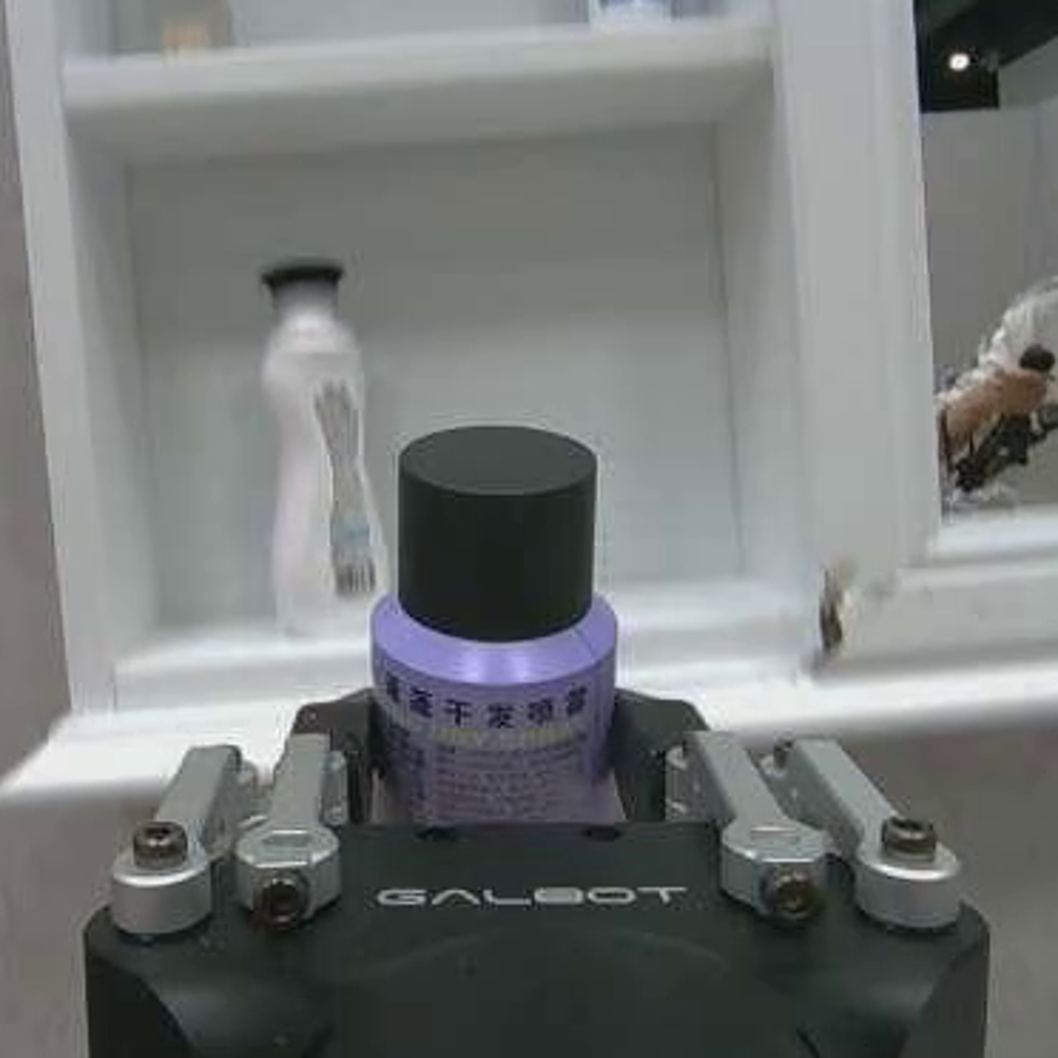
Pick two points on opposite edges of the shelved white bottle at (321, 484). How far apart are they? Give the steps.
Physical size ~ 13.4 cm
Edges: (309, 261), (328, 608)
Size in pixels = sqrt((328 - 309)**2 + (608 - 261)**2) = 348 px
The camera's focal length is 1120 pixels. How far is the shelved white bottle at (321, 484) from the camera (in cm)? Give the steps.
Distance from the camera = focal length * physical size / size in pixels = 1120 * 13.4 / 348 = 43.1 cm
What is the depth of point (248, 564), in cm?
50.2
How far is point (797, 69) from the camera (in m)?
0.387
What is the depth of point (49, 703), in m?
0.503
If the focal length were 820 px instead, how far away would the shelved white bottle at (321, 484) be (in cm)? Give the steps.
Distance from the camera = focal length * physical size / size in pixels = 820 * 13.4 / 348 = 31.6 cm
